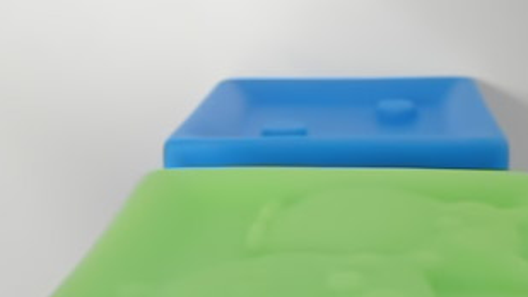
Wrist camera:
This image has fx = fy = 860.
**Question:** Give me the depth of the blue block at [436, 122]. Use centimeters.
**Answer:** 15.2 centimeters

